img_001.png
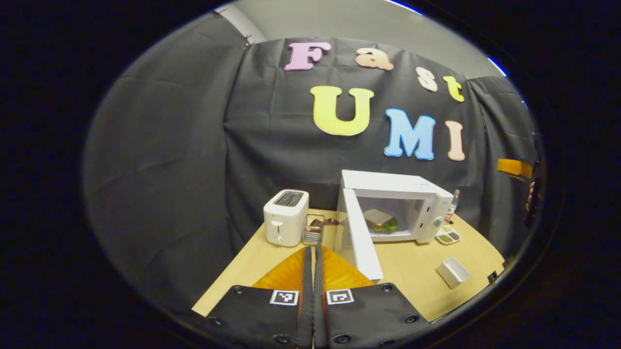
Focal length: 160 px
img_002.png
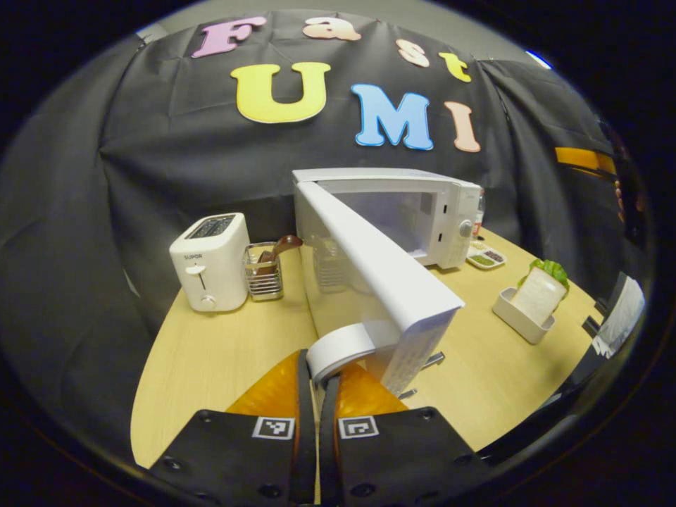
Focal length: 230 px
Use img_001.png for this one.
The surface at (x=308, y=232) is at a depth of fifty-four centimetres.
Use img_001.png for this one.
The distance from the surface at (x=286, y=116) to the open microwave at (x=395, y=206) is seventy-six centimetres.
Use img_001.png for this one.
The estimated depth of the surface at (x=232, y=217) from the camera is ninety-three centimetres.
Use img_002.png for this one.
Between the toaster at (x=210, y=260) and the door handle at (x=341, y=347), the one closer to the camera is the door handle.
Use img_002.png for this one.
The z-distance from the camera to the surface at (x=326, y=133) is sixty-six centimetres.
